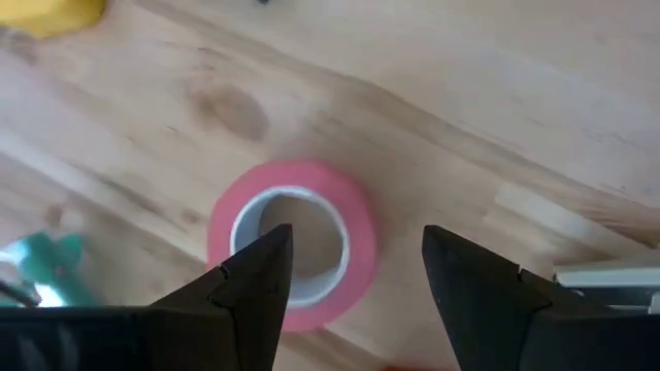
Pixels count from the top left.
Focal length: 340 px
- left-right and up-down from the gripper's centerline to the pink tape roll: 0.012 m to the left, 0.018 m down
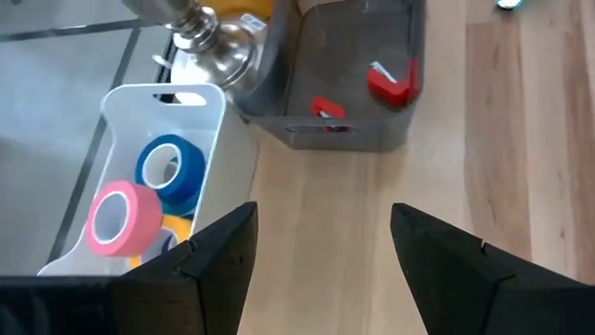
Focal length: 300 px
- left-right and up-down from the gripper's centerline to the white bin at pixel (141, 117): 0.172 m to the left, 0.002 m up
